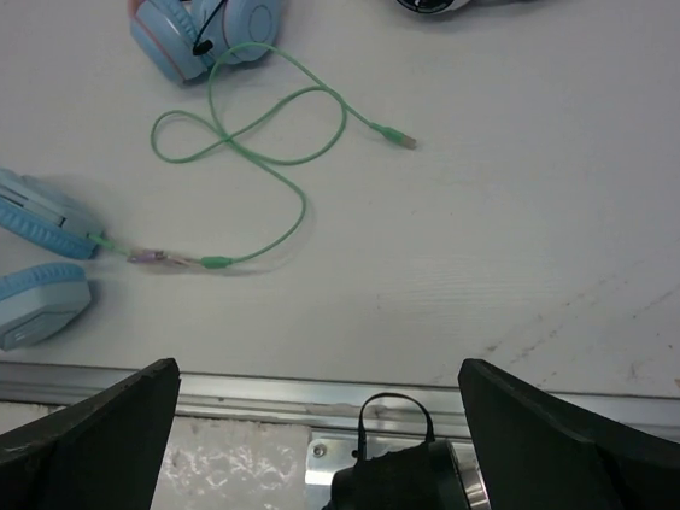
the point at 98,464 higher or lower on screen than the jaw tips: lower
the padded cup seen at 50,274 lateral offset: 9 in to the left
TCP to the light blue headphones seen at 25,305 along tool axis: 7 in
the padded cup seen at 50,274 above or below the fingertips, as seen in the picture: above
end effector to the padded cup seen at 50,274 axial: 8 in
